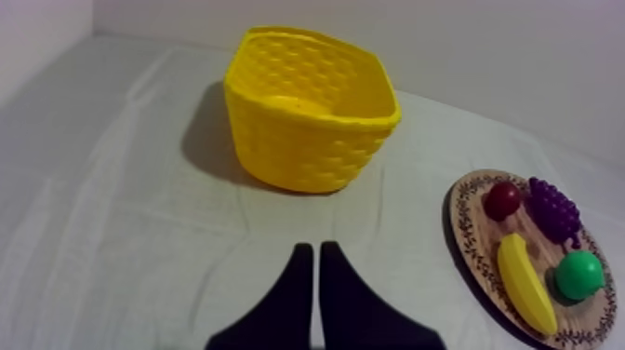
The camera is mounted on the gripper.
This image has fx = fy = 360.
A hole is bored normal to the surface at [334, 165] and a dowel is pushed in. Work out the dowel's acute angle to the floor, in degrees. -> 8°.
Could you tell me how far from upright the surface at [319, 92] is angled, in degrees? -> 13°.
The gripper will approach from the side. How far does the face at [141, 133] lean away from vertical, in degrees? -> 90°.
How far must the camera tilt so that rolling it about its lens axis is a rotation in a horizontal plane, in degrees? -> 50°.
